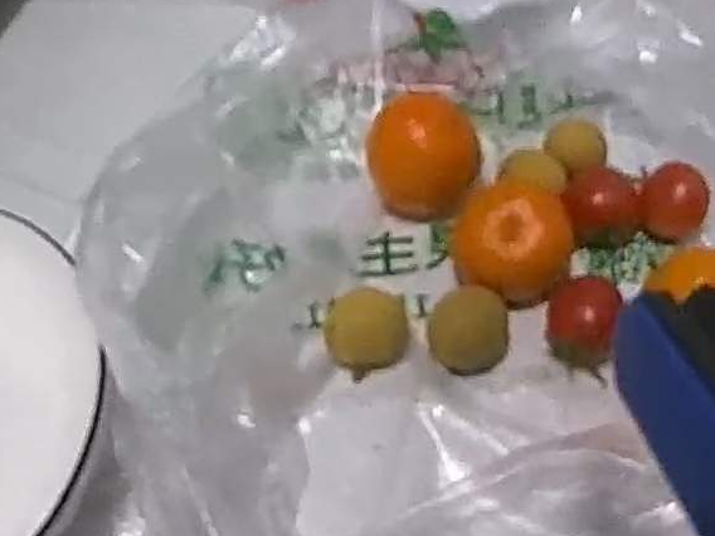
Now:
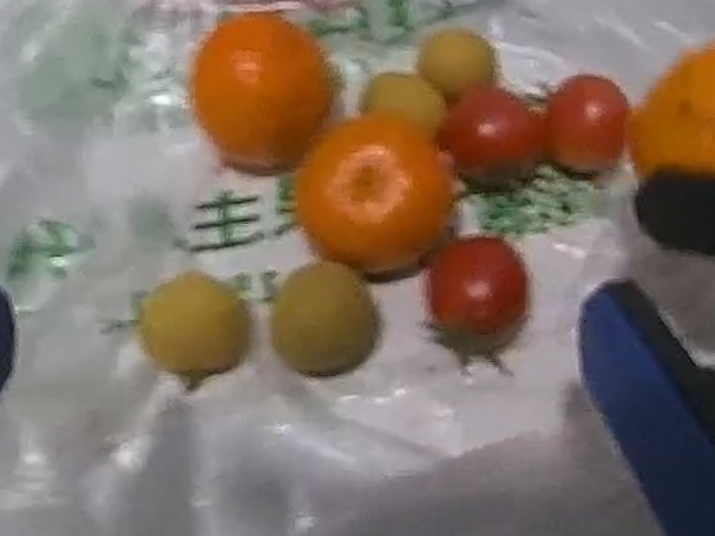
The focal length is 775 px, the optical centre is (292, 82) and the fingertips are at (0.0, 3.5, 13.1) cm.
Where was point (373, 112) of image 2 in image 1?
[508, 179]
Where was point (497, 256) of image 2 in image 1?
[602, 293]
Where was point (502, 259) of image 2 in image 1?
[605, 296]
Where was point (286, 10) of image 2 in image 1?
[441, 92]
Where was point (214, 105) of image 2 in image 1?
[387, 161]
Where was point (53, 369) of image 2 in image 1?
[248, 356]
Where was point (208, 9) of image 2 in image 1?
[377, 85]
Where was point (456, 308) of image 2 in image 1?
[570, 330]
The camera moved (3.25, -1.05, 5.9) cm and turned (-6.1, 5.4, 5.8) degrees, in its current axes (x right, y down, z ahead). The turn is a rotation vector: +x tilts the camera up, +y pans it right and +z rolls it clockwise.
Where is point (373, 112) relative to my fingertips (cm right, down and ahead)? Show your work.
In image 1: (508, 179)
Lens distortion: too large to triangulate
Estimated depth: about 20.7 cm
Right of the camera = (x - centre x) * depth / focal length = (373 - 292) * 20.7 / 775 = 2.2 cm
Down from the camera = (y - centre y) * depth / focal length = (112 - 82) * 20.7 / 775 = 0.8 cm
From the fingertips = (right, down, depth) - fingertips = (2.2, 0.8, 20.7) - (0.0, 3.5, 13.1) = (2.2, -2.7, 7.6) cm
If I closed now, would that point be between the fingertips? no
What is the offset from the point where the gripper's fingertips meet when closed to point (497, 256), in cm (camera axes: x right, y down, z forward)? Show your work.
In image 1: (602, 293)
Lens distortion: too large to triangulate
Estimated depth: about 17.9 cm
Right of the camera: about 5.0 cm
Down from the camera: about 4.2 cm
From the fingertips = (right, down, depth) - fingertips = (5.0, 4.2, 17.9) - (0.0, 3.5, 13.1) = (5.0, 0.7, 4.8) cm
If I closed now, would that point be between the fingertips? no
